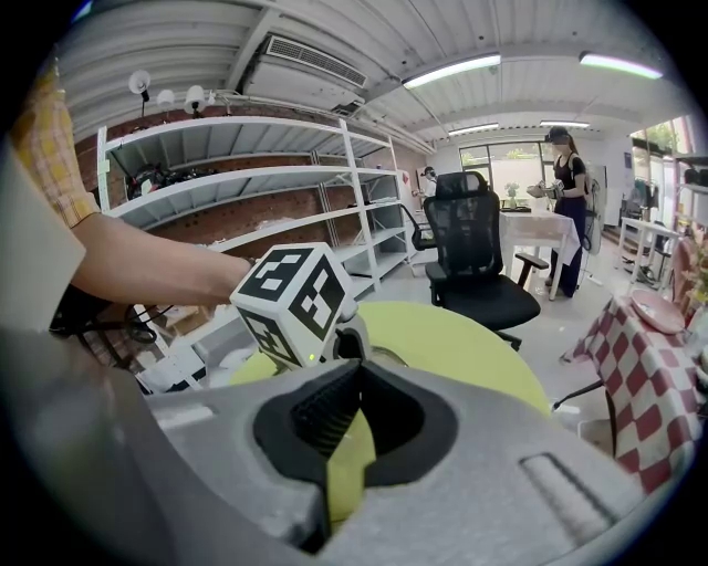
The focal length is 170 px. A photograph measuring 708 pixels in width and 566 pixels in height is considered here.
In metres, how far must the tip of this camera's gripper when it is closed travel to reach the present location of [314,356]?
0.024

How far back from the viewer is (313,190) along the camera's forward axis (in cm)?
199.2

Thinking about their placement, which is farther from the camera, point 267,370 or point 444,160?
point 444,160

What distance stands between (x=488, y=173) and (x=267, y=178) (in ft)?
19.723

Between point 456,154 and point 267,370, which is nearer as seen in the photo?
point 267,370

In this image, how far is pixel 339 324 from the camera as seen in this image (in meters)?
0.175

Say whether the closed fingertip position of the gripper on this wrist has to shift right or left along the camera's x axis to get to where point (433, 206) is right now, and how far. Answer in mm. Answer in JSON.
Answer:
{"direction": "right", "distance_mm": 506}

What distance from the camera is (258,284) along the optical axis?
108mm

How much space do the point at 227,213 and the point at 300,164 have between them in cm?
106.0

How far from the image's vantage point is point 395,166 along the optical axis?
2235 millimetres

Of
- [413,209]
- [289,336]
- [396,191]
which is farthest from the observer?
[413,209]

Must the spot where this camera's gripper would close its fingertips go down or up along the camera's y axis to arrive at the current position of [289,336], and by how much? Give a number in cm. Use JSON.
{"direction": "up", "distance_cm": 1.8}

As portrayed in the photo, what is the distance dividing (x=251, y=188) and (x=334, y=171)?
787 mm

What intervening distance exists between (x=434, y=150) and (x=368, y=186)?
3614mm

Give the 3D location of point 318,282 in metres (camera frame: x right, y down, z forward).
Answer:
(-0.027, 0.004, 0.113)

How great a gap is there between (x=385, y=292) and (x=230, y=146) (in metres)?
2.253

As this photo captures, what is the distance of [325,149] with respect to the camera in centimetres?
184.2

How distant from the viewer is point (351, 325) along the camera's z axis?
0.188m

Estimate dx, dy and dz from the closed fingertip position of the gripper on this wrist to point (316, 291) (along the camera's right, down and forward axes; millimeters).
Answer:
(-21, -43, 5)

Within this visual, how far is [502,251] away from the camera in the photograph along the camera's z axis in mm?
1197

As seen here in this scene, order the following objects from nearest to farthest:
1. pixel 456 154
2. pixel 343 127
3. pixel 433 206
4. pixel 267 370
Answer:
1. pixel 267 370
2. pixel 433 206
3. pixel 343 127
4. pixel 456 154

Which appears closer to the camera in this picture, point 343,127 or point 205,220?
point 205,220

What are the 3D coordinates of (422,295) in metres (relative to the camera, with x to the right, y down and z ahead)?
(0.732, 0.214, 1.836)

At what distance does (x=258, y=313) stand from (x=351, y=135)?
2.115 metres

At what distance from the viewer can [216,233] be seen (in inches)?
50.60

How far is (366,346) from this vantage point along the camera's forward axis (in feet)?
0.671

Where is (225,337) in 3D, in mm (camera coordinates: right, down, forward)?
(-1365, 626, 1406)
